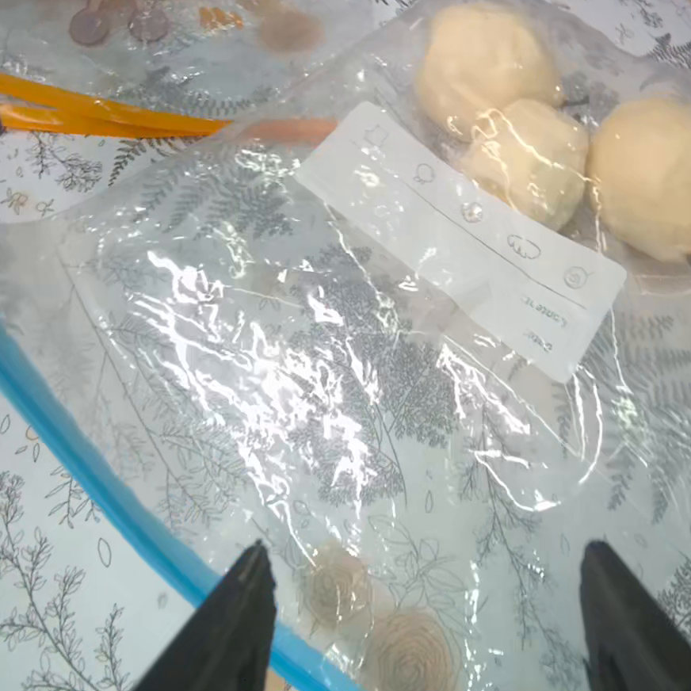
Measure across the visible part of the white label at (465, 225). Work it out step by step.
Real span ~ 5.9 cm
Opposite edges: (428, 281), (487, 192)
Span in pixels = sqrt((487 - 428)**2 + (281 - 192)**2) = 107 px
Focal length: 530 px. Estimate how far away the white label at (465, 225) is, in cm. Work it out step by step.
Depth = focal length * real span / span in pixels = 530 * 5.9 / 107 = 29.2 cm
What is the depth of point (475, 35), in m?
0.29
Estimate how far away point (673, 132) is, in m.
0.27
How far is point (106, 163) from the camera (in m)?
0.32
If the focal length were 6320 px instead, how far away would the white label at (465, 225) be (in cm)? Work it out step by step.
Depth = focal length * real span / span in pixels = 6320 * 5.9 / 107 = 348.5 cm
